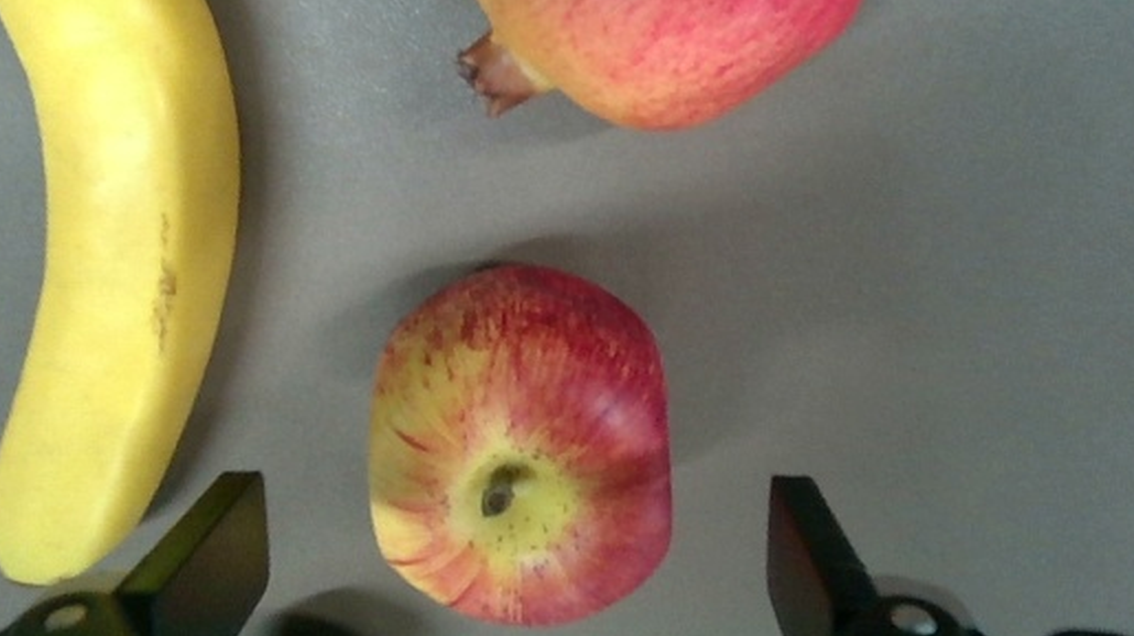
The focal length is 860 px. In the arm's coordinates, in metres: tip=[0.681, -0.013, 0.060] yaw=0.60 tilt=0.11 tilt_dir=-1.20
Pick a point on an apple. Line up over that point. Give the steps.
Apple: pixel (518, 443)
Where the gripper would land: (519, 504)
Error right in the picture ~ 0.001 m
Error up in the picture ~ 0.015 m
Picture right, in the arm's axes = (cos(yaw), sin(yaw)) = (cos(0.60), sin(0.60)) = (0.825, 0.565)
Picture up, in the arm's axes = (-sin(yaw), cos(yaw)) = (-0.565, 0.825)
Move = error right * picture right + error up * picture up = 0.001 * (0.825, 0.565) + 0.015 * (-0.565, 0.825) = (-0.008, 0.013) m
New position = tip + move = (0.681, -0.013) + (-0.008, 0.013) = (0.673, 0.000) m
Distance to move = sqrt((-0.008)**2 + 0.013**2) = 0.015 m
Lined up before moving (within 0.02 m)? 0.015 < 0.02, so yes
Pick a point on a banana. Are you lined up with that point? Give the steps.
Banana: pixel (97, 181)
Where the gripper would land: (519, 504)
Error right in the picture ~ -0.089 m
Error up in the picture ~ 0.065 m
Picture right, in the arm's axes = (cos(yaw), sin(yaw)) = (cos(0.60), sin(0.60)) = (0.825, 0.565)
Picture up, in the arm's axes = (-sin(yaw), cos(yaw)) = (-0.565, 0.825)
Move = error right * picture right + error up * picture up = -0.089 * (0.825, 0.565) + 0.065 * (-0.565, 0.825) = (-0.110, 0.003) m
New position = tip + move = (0.681, -0.013) + (-0.110, 0.003) = (0.571, -0.010) m
Distance to move = sqrt((-0.110)**2 + 0.003**2) = 0.110 m
Lined up (within 0.02 m)? 0.110 >= 0.02, so no
